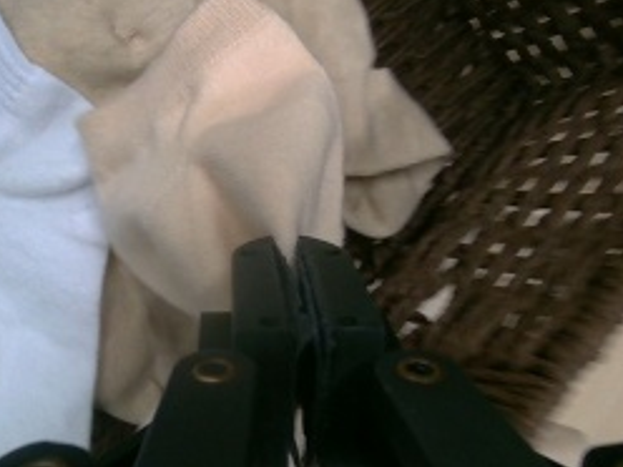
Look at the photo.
Tell me how far into the scene the spot at (581,247) sits, measured from the camera. (Unit: cm) Number only.
=> 16.0
closest to cam between the spot at (167,69) and the spot at (473,1)?
=> spot at (167,69)
camera-to-spot at (360,209) minus camera-to-spot at (548,355), in cm? Number only.
=> 7.8
I want to know how far the spot at (483,413) is from the camera. (Unit: cm) Number only.
=> 6.6
